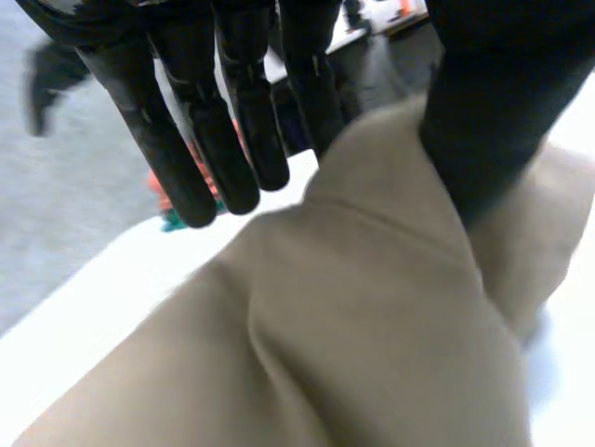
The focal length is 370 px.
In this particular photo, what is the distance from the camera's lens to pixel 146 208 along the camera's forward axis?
82.0cm

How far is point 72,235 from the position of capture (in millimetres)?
646

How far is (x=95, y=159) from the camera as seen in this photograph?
72.3cm

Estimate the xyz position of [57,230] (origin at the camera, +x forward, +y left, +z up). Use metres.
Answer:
(0.623, 0.415, -0.007)

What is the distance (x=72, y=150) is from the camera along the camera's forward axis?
683 millimetres

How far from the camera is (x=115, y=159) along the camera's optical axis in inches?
30.32

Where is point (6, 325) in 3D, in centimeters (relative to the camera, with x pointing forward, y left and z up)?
(52.4, 42.2, -14.3)

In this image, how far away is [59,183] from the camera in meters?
0.644

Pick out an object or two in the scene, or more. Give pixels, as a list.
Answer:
- beige garment (372, 325)

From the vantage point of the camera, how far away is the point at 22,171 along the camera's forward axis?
1.934 ft

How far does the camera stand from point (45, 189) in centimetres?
61.9
